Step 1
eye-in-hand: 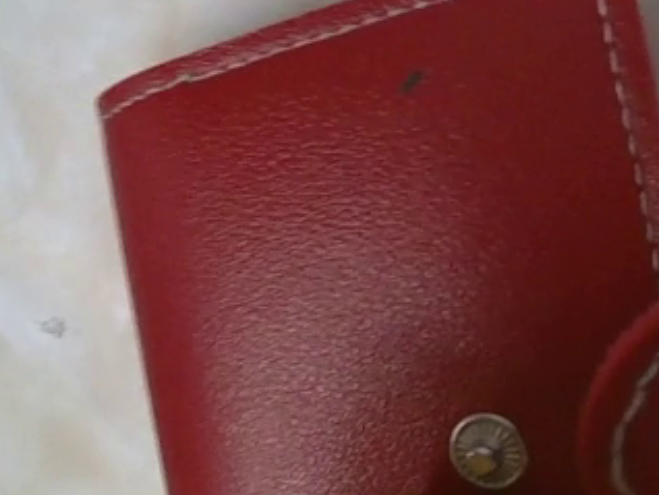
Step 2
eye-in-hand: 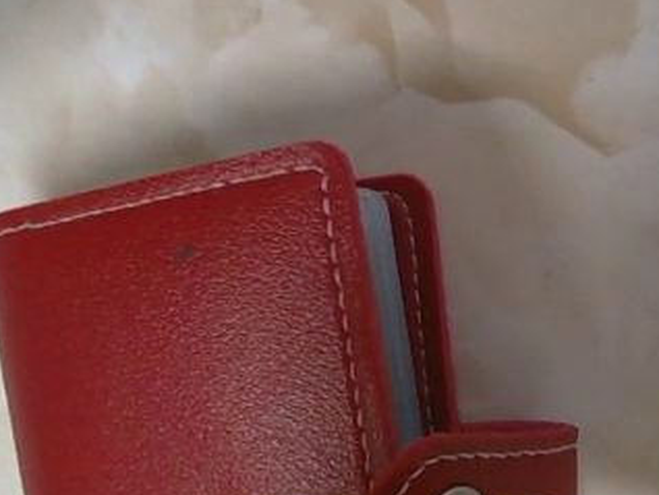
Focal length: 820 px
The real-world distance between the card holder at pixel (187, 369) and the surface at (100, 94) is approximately 59 millimetres.
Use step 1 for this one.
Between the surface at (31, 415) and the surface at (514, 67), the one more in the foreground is the surface at (514, 67).
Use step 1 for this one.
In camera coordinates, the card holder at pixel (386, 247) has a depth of 91 millimetres.
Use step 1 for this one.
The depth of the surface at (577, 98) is 81 millimetres.
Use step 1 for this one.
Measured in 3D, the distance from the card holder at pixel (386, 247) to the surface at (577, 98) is 26 millimetres.
